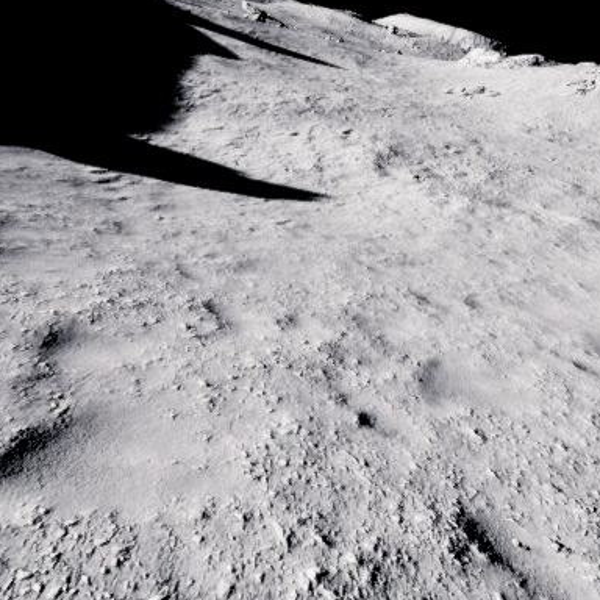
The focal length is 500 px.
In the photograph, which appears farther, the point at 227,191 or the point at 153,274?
the point at 227,191

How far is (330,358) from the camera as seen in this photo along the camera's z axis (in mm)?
5959

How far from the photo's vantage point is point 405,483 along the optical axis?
3.95 m

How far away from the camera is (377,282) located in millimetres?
9539

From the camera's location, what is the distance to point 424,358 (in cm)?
647

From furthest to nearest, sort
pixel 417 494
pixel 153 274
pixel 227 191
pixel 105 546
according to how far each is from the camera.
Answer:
1. pixel 227 191
2. pixel 153 274
3. pixel 417 494
4. pixel 105 546

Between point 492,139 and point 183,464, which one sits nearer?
point 183,464

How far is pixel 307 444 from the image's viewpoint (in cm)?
411

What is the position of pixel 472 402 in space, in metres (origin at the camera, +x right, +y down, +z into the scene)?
(1.85, 1.09, 5.58)

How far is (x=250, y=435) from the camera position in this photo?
403 cm

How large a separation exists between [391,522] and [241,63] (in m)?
47.1

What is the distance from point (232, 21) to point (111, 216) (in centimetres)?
6815

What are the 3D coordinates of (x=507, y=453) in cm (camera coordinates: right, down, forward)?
(187, 139, 474)

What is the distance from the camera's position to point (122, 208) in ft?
36.8

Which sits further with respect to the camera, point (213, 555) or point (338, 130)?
point (338, 130)

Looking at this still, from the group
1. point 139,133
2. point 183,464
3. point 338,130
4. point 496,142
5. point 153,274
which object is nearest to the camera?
point 183,464

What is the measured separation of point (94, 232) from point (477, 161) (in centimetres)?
2167

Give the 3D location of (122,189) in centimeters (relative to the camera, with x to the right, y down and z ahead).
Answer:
(-479, -298, 1305)

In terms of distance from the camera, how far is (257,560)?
9.46 ft

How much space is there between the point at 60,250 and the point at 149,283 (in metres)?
1.60

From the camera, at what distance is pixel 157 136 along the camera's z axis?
68.0 feet

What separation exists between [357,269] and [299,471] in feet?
22.0

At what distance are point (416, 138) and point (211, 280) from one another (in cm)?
2386
